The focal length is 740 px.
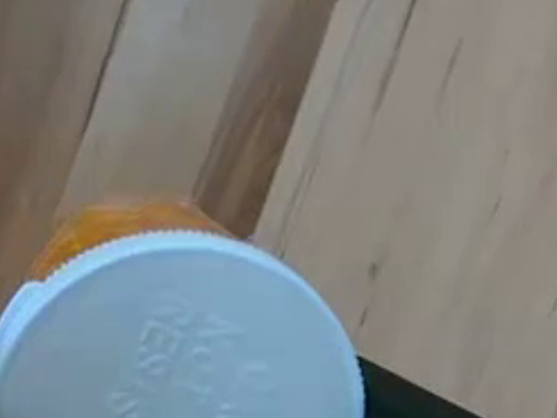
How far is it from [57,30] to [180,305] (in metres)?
0.10

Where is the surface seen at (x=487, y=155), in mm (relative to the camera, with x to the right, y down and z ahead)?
(48, -12, 193)

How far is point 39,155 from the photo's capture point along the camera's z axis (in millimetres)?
157

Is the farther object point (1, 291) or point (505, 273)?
point (505, 273)

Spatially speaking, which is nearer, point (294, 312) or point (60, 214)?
point (294, 312)

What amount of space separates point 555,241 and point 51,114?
12.6cm

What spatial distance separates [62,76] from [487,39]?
0.10 m

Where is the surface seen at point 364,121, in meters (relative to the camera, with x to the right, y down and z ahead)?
(0.019, -0.020, 0.182)

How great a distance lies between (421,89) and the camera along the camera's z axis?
187 mm

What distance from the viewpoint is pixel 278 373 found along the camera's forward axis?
0.295 ft

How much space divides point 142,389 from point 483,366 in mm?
127

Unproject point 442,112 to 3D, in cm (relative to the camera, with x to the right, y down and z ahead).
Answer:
(3.7, -2.2, 18.9)

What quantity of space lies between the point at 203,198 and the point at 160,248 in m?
0.09

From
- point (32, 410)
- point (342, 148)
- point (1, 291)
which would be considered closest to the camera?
point (32, 410)

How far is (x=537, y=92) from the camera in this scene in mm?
197

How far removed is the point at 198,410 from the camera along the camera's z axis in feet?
0.29

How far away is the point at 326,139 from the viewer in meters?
0.18

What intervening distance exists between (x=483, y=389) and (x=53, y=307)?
0.14 metres

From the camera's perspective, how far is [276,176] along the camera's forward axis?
0.574 ft

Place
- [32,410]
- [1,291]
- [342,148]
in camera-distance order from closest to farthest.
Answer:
[32,410], [1,291], [342,148]

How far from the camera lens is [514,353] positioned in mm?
197

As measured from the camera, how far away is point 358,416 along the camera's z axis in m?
0.09
